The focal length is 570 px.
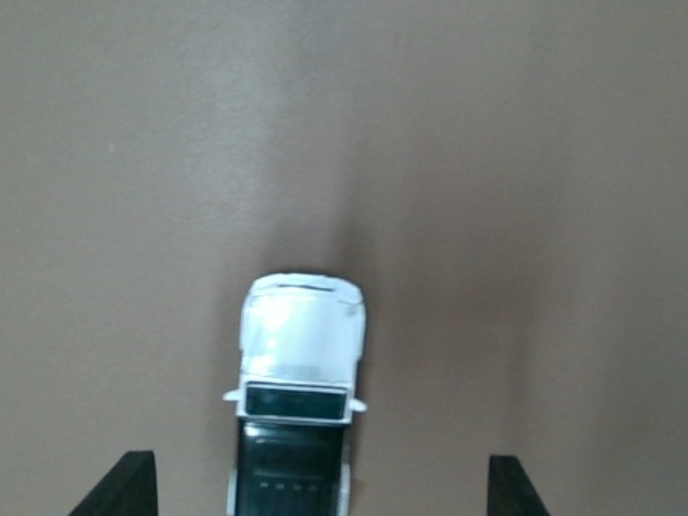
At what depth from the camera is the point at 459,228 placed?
0.26 m

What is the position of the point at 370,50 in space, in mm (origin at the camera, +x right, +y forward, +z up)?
(12, 244, 89)

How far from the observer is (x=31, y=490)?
0.27 meters

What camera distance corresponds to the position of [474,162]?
0.25m

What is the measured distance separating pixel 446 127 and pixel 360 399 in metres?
0.13

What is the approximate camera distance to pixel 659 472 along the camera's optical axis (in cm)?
27.8

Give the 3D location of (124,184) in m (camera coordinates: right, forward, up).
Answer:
(-0.096, 0.251, 0.032)

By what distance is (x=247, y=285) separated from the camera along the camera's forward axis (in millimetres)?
260

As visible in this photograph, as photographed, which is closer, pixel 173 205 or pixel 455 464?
pixel 173 205

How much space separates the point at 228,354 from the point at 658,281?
20.6 cm

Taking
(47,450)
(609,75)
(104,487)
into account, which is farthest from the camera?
(47,450)

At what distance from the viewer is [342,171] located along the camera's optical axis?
25.2 centimetres

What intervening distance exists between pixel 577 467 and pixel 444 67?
0.20 metres

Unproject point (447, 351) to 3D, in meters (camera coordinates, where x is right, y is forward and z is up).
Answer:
(0.049, 0.266, -0.044)

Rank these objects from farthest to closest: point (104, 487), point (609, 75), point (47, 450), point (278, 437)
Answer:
point (47, 450), point (609, 75), point (278, 437), point (104, 487)

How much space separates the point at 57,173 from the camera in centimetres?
25.0

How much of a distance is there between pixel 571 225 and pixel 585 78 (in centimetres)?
6.6

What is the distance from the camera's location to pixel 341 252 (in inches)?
10.16

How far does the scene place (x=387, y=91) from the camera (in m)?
0.25

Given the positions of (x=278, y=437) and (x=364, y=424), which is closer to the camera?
(x=278, y=437)

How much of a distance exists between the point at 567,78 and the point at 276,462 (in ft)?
0.68

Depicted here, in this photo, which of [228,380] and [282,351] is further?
[228,380]

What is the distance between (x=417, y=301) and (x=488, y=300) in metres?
0.03
